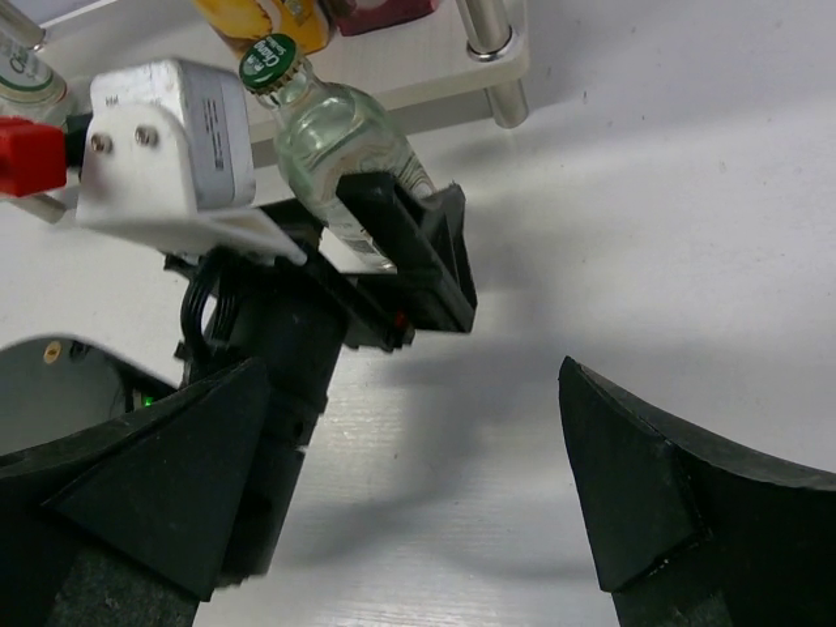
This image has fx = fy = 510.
The bottle at pixel (335, 131) is to the right of the end effector, true? -> no
The shelf leg at pixel (489, 29), left of the hand or right of it? -> right
Should the TCP slide left or right to align with the green cap? -> left
Robot, how far forward along the approach axis is the shelf leg at pixel (489, 29) from your fingertips? -> 22.5 centimetres
From where this photo was taken, how far away is the green cap? -> 20.5 centimetres
Along the line the hand is pointing, how far ahead of the fingertips does the bottle at pixel (335, 131) lie? -> 11.3 centimetres
